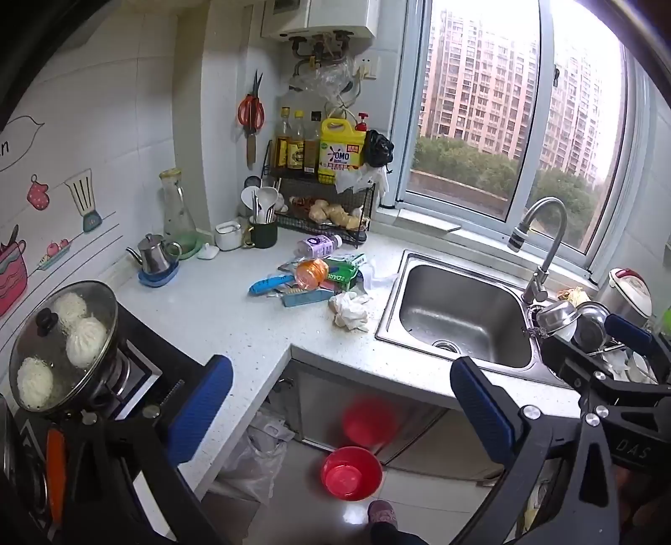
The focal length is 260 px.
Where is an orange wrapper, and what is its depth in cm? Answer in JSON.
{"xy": [311, 272], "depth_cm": 53.0}
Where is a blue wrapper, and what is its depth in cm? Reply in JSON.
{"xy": [270, 283], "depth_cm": 56.8}
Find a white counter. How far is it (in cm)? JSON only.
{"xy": [218, 307], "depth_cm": 53.2}
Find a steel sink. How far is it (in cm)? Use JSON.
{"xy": [461, 319], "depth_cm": 81.8}
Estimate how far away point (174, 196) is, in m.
0.56
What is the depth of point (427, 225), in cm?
81.1
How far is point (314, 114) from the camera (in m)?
0.67
